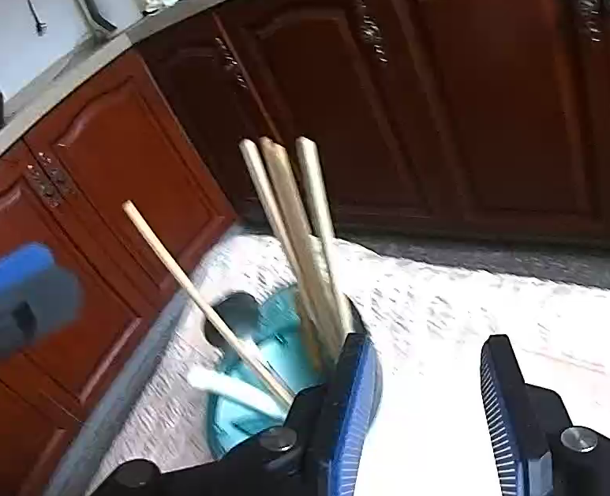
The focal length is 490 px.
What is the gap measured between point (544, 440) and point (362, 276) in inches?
13.22

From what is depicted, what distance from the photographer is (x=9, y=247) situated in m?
1.084

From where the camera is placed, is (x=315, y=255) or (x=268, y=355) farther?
(x=268, y=355)

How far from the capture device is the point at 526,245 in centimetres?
106.0

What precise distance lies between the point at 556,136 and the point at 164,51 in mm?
1008

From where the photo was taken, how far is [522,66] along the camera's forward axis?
0.720 meters

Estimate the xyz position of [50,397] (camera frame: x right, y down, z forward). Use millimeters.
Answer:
(-733, 412, 1187)

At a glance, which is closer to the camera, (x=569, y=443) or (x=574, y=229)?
(x=569, y=443)

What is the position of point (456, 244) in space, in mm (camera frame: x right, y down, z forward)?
(379, -7, 1179)

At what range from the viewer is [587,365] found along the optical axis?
10.61 inches

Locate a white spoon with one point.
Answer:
(233, 390)

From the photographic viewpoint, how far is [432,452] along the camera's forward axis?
12.58 inches

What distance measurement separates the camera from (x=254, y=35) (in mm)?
1004

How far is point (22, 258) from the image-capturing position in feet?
0.642

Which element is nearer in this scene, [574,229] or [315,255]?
[315,255]

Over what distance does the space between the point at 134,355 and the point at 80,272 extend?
1.011 ft

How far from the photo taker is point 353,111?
102.1 centimetres

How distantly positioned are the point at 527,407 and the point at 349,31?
35.50 inches
